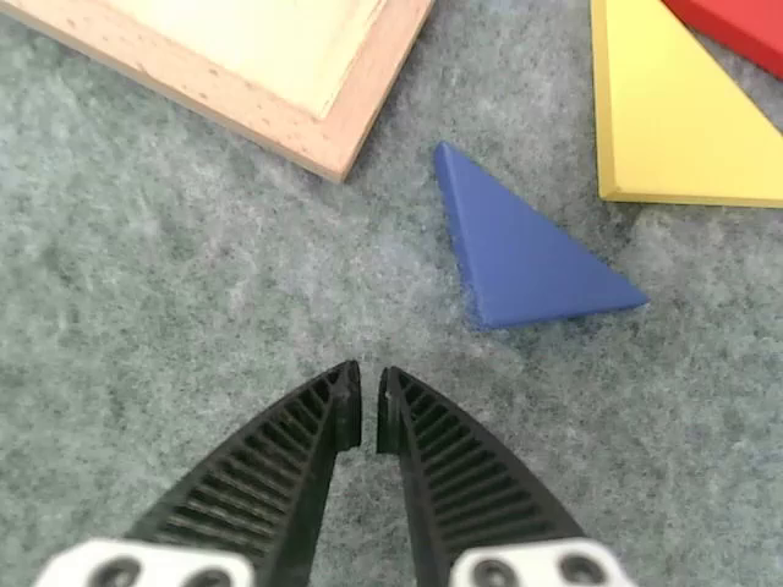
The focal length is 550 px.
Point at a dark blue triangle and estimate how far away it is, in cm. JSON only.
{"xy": [520, 252], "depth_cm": 14.1}
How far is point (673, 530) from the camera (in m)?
0.151
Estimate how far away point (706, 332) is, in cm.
15.8
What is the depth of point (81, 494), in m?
0.128
